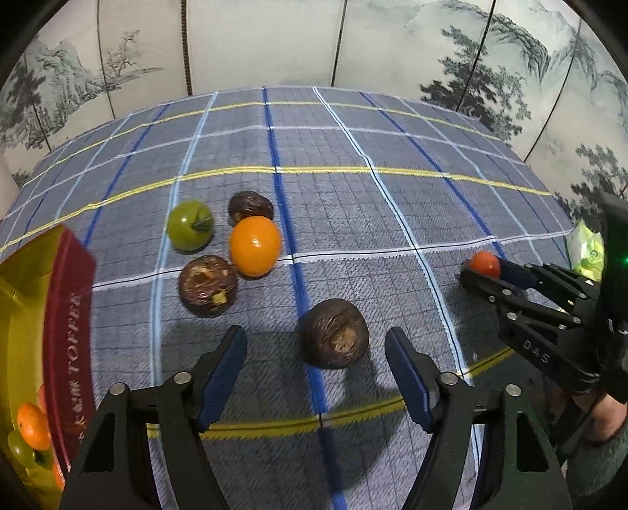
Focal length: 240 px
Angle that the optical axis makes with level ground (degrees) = 54
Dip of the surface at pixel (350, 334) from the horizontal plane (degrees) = 25
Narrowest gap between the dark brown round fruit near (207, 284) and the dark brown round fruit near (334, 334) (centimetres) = 4.3
